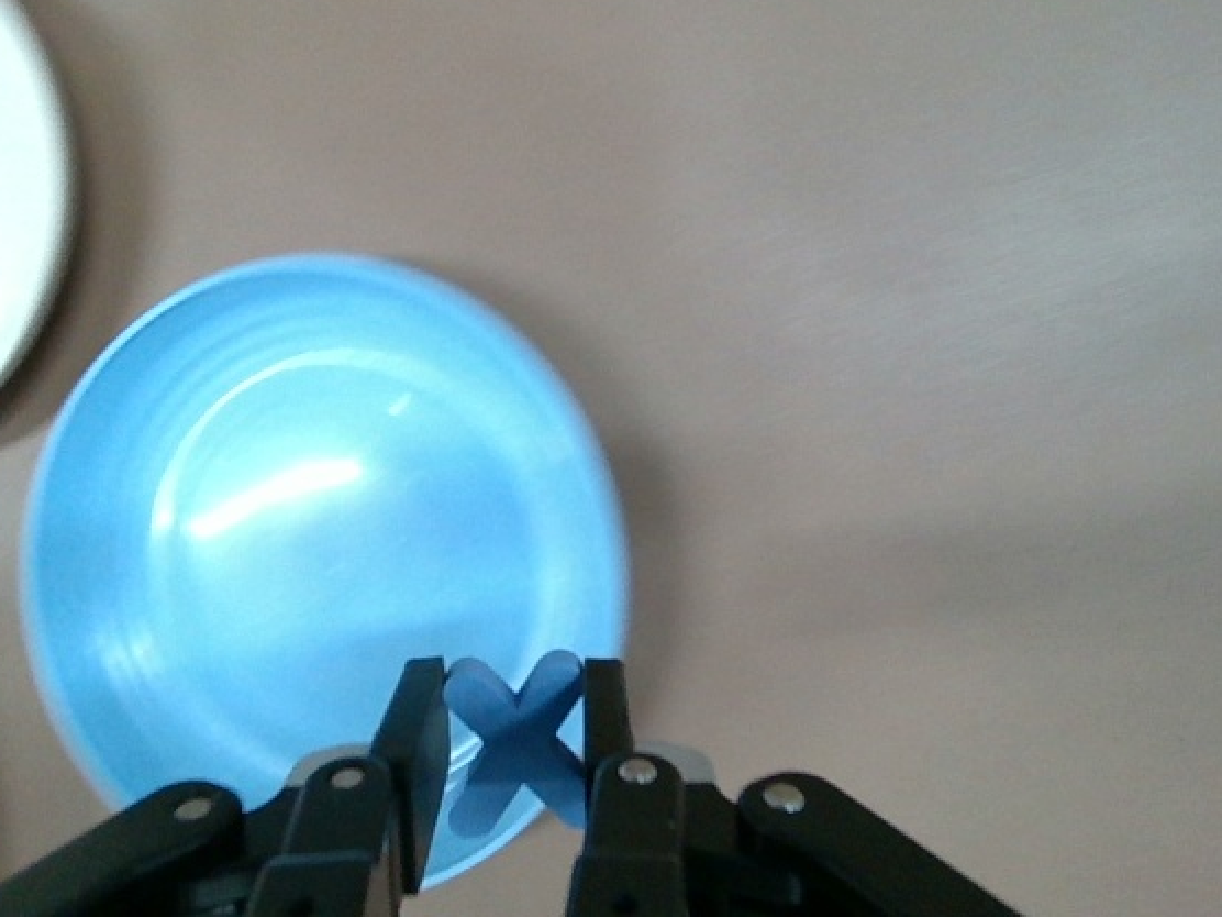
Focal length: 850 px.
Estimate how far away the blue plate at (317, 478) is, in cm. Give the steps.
Actual size ≈ 19.5 cm
Opposite edges: (27, 626), (573, 400)
Size in pixels = sqrt((573 - 27)^2 + (626 - 400)^2) = 591 px
Depth = focal length * actual size / size in pixels = 850 * 19.5 / 591 = 28.0 cm
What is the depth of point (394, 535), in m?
0.274
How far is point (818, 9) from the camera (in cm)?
25.9
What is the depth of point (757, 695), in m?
0.261
